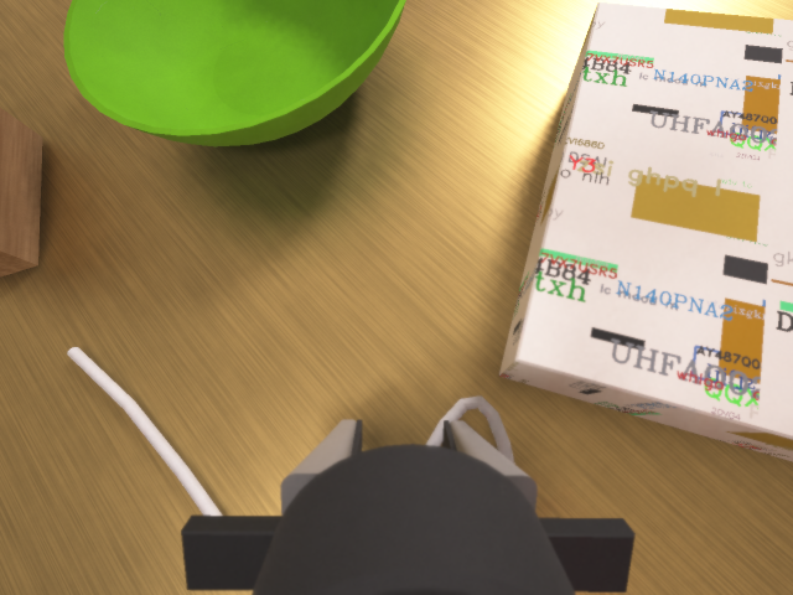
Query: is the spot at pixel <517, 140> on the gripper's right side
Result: yes
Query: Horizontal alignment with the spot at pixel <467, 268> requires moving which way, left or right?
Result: right
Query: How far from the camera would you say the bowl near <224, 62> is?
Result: 235 mm
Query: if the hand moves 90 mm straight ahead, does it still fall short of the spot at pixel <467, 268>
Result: no
